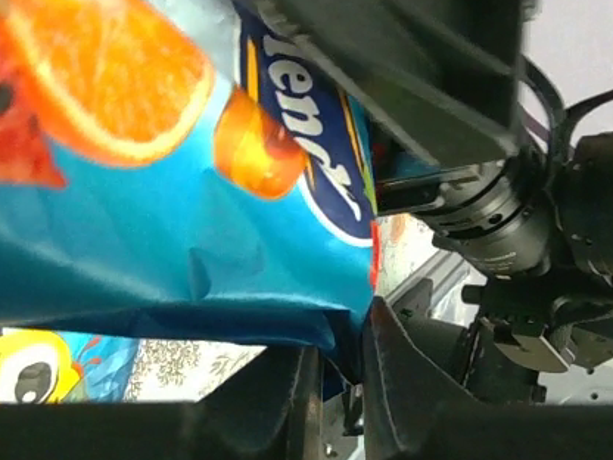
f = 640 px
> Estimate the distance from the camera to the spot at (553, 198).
24 cm
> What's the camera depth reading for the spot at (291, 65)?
15 cm
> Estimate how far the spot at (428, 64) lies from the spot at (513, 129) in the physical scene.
3 cm
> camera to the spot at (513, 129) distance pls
15 cm
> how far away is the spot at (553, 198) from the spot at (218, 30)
16 cm
